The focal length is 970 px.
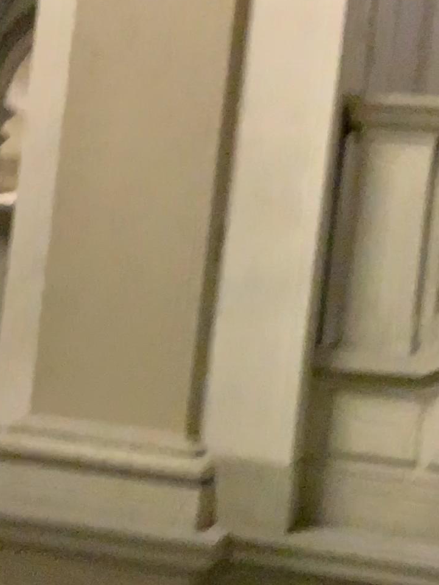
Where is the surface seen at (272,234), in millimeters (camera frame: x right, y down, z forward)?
(176, -191, 3252)

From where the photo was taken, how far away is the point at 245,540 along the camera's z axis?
3115mm

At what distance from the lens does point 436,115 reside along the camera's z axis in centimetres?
354

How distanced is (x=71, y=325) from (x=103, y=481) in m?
0.52

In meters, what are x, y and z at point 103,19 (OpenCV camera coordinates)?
(-0.39, -0.91, 3.34)

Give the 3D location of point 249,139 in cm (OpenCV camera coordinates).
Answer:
(10, -51, 329)

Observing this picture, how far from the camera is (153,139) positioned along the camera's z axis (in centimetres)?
323

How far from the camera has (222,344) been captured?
3228 millimetres

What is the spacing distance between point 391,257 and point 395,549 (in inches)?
41.0

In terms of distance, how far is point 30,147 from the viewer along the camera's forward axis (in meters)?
3.44

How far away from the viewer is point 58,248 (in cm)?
324

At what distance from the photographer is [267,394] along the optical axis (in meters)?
3.19

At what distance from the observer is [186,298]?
315 centimetres

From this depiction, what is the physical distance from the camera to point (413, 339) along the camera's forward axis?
3455 millimetres
